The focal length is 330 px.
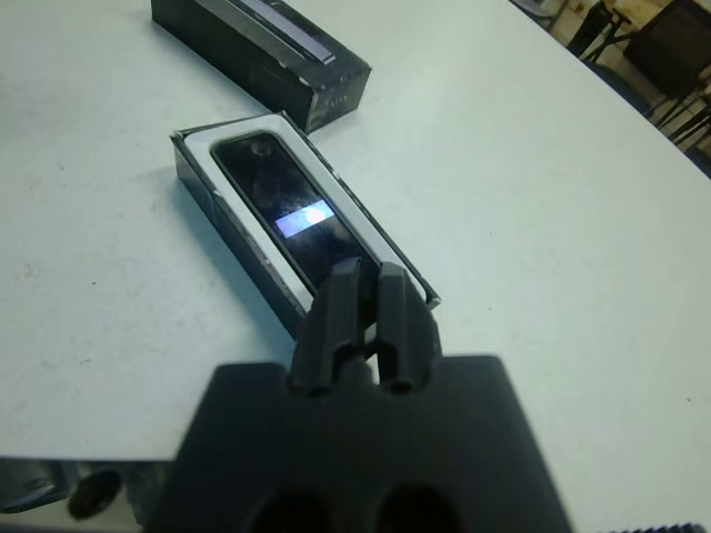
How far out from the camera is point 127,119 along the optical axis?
14.4cm

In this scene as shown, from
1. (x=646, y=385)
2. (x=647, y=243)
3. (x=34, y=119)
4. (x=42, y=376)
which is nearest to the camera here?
(x=42, y=376)

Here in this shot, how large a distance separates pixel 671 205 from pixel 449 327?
0.299 m

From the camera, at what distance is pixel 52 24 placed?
156 millimetres

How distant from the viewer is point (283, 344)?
11.9cm

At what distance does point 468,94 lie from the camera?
26.5 cm

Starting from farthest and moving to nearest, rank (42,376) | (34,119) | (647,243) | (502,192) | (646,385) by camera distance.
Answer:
(647,243) > (502,192) > (646,385) > (34,119) > (42,376)

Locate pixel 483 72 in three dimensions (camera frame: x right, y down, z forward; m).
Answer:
(0.105, -0.191, 0.295)

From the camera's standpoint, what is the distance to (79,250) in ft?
0.366

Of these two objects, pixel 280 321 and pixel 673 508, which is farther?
pixel 673 508

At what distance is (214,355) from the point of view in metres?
0.110

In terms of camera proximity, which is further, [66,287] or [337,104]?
[337,104]

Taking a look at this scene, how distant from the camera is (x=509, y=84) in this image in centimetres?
30.2

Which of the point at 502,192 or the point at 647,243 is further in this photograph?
the point at 647,243

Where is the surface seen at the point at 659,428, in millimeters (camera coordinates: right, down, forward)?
(149, 73, 164)

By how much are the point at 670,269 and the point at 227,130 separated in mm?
308

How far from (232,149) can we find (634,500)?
0.731ft

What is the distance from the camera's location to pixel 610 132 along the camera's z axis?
331 mm

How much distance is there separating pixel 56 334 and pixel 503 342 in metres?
0.170

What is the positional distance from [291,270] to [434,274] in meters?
0.078

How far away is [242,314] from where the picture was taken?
0.391ft

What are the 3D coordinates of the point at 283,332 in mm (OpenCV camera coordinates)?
(-31, 17, 121)

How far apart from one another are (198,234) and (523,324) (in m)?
0.155
